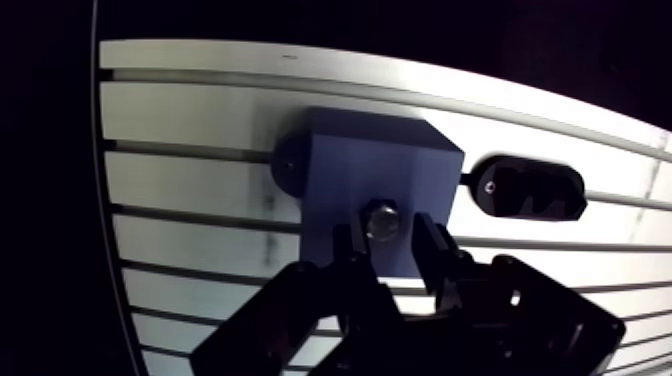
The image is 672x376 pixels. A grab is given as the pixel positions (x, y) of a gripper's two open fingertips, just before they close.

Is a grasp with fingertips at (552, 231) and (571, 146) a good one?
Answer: Yes

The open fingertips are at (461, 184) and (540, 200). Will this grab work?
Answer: No

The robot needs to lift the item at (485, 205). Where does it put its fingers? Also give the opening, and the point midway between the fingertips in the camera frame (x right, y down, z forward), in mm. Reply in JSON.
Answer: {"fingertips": [[523, 223], [535, 151]], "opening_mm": 58, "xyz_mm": [153, -2, 252]}

